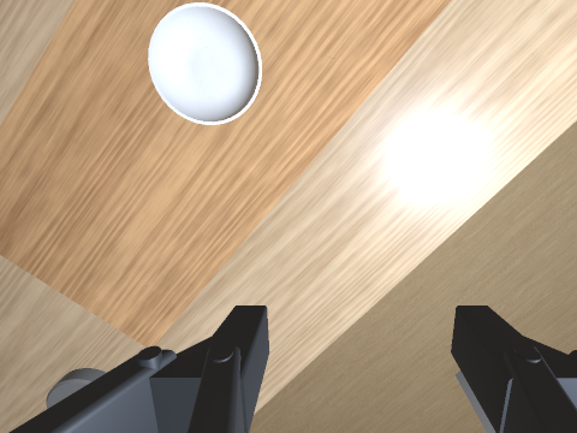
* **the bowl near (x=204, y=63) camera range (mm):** 332
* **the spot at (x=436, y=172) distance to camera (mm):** 346
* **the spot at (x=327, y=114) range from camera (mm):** 338
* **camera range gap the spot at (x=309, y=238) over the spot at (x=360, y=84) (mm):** 53
